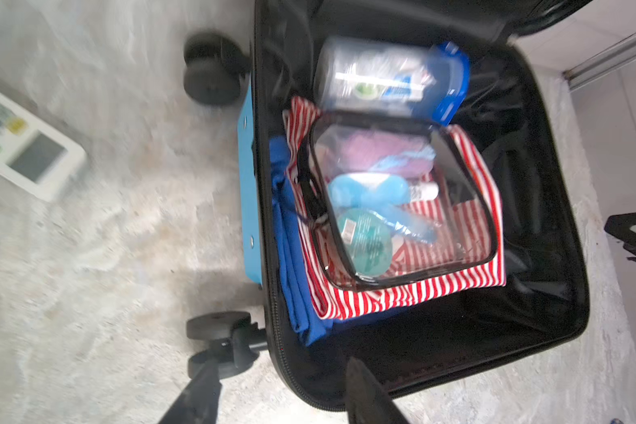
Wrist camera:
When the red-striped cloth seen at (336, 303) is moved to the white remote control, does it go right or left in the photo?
Left.

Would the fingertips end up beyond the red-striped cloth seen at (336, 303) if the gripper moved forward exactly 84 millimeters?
No.

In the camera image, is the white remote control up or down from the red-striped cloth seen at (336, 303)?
Up.

